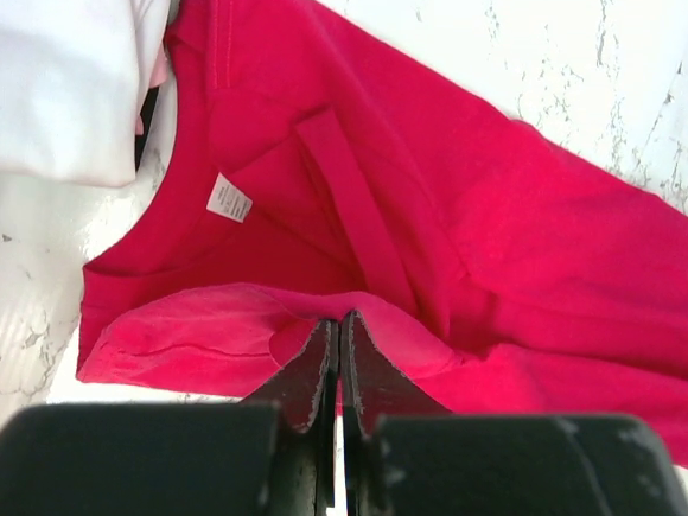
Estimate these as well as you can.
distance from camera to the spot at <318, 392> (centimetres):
8.4
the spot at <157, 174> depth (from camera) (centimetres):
27.8
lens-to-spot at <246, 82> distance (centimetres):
27.6
